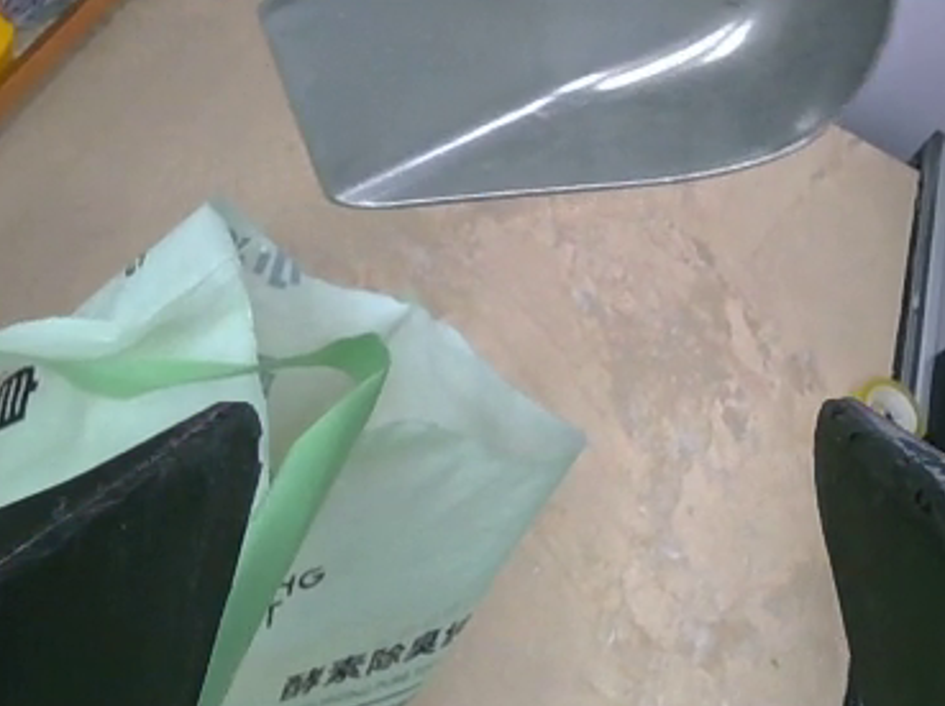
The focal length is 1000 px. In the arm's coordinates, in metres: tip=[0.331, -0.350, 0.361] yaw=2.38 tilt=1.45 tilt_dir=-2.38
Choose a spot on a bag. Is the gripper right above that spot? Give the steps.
Bag: pixel (408, 459)
Where the gripper would land: (348, 674)
Gap right in the image ≈ 0.001 m
Gap up in the image ≈ 0.041 m
Image right, in the arm's axes = (cos(yaw), sin(yaw)) = (cos(2.38), sin(2.38)) = (-0.724, 0.690)
Image up, in the arm's axes = (-sin(yaw), cos(yaw)) = (-0.690, -0.724)
Move = gap right × image right + gap up × image up = 0.001 × (-0.724, 0.690) + 0.041 × (-0.690, -0.724) = (-0.029, -0.029) m
New position = tip + move = (0.331, -0.350) + (-0.029, -0.029) = (0.302, -0.379) m
Distance to move = √((-0.029)² + (-0.029)²) = 0.041 m
Lined up (within 0.02 m)? 0.041 ≥ 0.02, so no
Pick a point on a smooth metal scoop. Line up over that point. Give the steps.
Smooth metal scoop: pixel (664, 11)
Where the gripper would land: (348, 674)
Gap right in the image ≈ 0.035 m
Gap up in the image ≈ 0.121 m
Image right, in the arm's axes = (cos(yaw), sin(yaw)) = (cos(2.38), sin(2.38)) = (-0.724, 0.690)
Image up, in the arm's axes = (-sin(yaw), cos(yaw)) = (-0.690, -0.724)
Move = gap right × image right + gap up × image up = 0.035 × (-0.724, 0.690) + 0.121 × (-0.690, -0.724) = (-0.109, -0.063) m
New position = tip + move = (0.331, -0.350) + (-0.109, -0.063) = (0.222, -0.413) m
Distance to move = √((-0.109)² + (-0.063)²) = 0.126 m
Lined up to begin with (within 0.02 m)? 0.126 ≥ 0.02, so no
